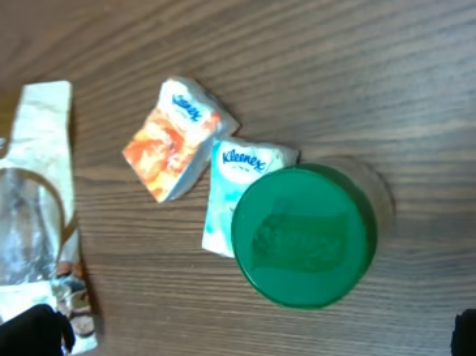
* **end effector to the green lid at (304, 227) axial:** 9.1 centimetres.
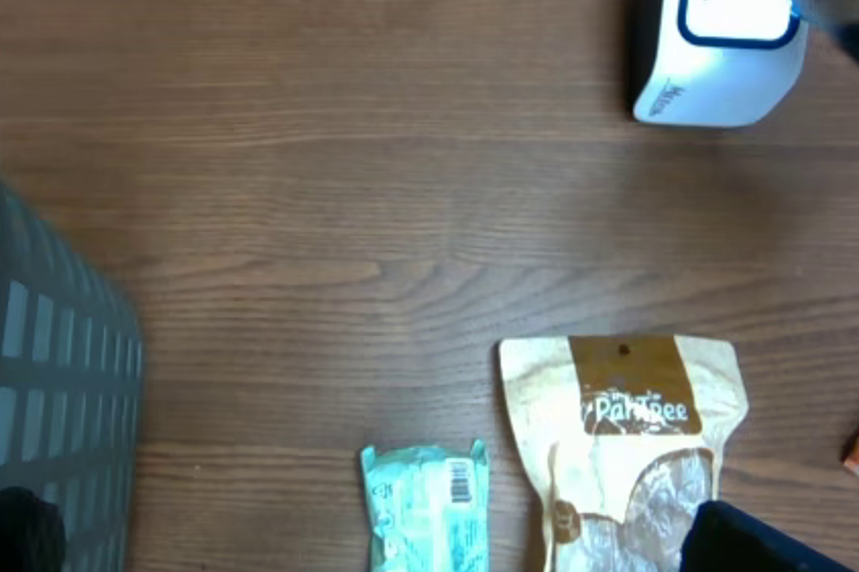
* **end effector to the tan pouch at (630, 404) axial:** 25.2 centimetres.
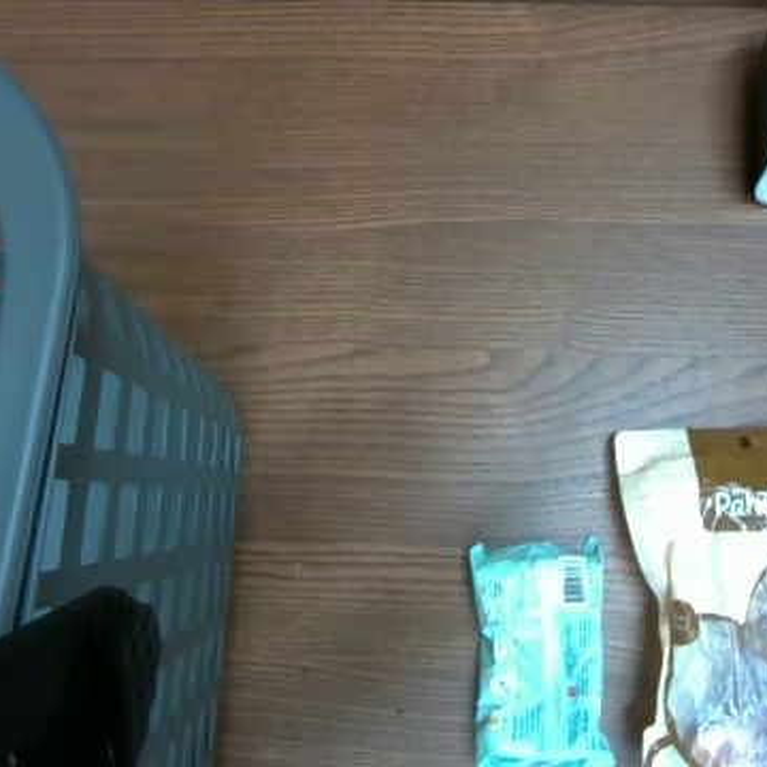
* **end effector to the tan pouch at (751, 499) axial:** 25.2 centimetres.
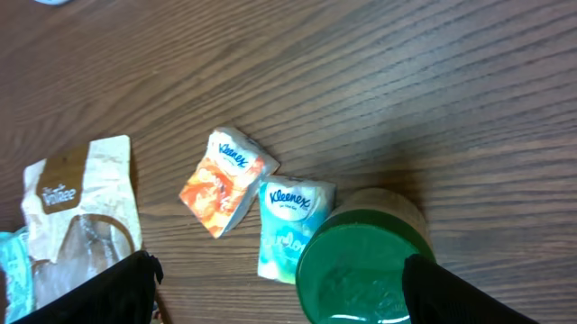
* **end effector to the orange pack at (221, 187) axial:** 12.0 centimetres.
